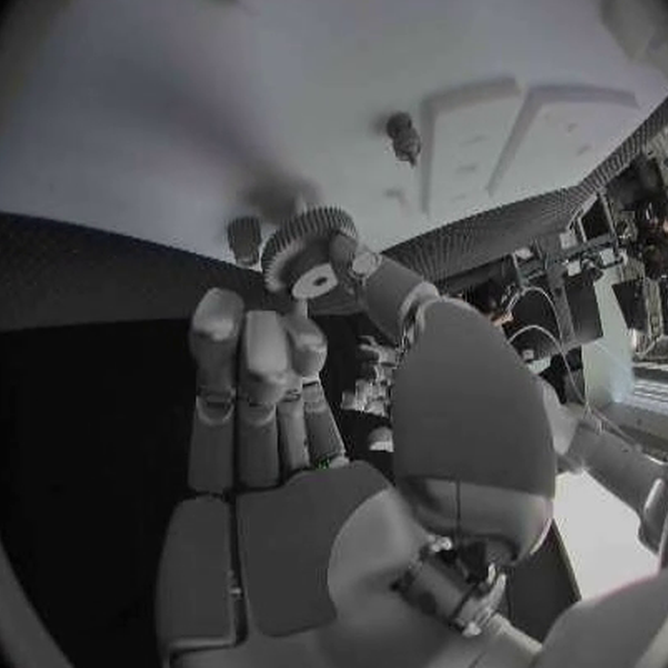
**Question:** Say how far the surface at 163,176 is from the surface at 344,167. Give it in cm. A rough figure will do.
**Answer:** roughly 9 cm

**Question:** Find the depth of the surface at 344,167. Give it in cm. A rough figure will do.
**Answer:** Maybe 11 cm.

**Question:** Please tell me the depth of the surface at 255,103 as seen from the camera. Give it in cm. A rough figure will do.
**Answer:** Its depth is about 6 cm.

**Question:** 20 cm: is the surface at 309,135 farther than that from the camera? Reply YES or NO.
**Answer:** NO.

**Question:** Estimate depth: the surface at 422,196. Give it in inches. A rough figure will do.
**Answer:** 6 in from the camera.

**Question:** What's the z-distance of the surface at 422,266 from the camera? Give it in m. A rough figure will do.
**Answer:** Estimated at 0.40 m.

